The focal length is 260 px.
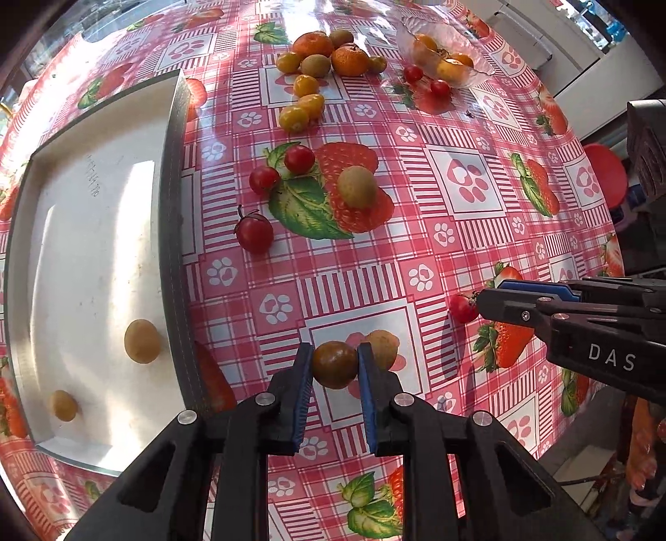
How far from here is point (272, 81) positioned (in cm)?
17.8

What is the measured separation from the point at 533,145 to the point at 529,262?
0.191 m

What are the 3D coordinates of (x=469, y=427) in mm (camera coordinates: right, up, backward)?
(42, -45, -64)

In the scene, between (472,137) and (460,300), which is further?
(472,137)

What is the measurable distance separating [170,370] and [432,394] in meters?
0.177

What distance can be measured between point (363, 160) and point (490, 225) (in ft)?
0.406

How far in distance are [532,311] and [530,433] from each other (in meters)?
0.192

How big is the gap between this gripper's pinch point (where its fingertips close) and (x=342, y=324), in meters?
0.029

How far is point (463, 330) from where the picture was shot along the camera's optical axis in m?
0.173

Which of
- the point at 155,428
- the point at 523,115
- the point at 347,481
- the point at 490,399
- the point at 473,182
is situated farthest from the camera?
the point at 523,115

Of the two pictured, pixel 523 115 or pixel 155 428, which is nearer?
pixel 155 428

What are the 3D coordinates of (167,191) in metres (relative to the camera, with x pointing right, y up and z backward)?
(-0.100, 0.056, -0.123)

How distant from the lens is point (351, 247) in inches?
6.56

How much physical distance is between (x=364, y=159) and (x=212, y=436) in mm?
193

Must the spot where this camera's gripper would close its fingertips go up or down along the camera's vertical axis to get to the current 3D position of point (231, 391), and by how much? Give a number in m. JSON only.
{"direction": "down", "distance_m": 0.032}

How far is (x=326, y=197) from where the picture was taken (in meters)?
0.168

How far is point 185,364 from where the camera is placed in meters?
0.114

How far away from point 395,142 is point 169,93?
0.693 ft

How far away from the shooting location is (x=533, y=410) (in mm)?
177

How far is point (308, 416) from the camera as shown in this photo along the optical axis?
0.478 feet

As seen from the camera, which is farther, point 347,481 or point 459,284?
point 459,284

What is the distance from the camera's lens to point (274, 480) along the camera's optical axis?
13.4 centimetres

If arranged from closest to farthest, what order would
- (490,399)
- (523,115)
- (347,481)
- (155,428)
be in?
(155,428) → (347,481) → (490,399) → (523,115)

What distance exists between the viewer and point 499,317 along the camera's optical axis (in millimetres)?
125

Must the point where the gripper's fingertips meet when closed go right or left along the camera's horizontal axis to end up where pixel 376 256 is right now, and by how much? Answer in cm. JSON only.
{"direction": "right", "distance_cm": 2.7}

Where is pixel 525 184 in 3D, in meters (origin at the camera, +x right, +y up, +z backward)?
(0.213, 0.111, -0.214)

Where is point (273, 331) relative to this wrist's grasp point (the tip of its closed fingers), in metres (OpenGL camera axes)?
(-0.037, 0.006, -0.020)
